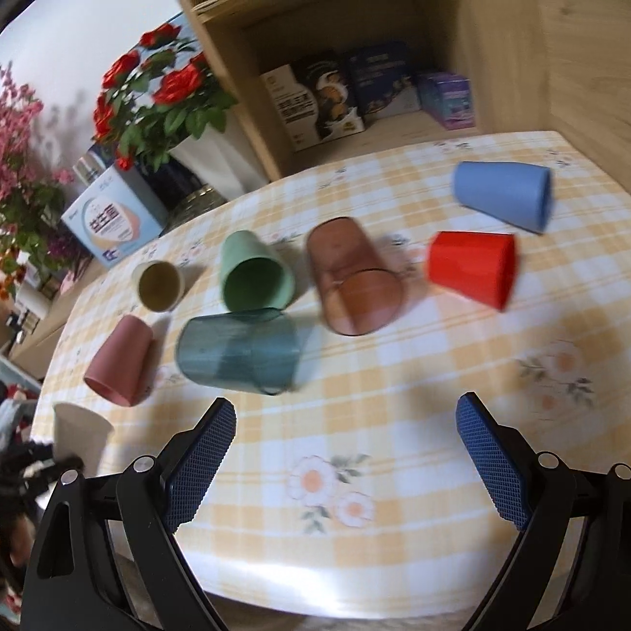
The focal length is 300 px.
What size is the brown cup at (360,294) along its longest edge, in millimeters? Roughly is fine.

It's 105 mm long.

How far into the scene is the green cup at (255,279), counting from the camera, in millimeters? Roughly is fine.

I'd estimate 317 mm.

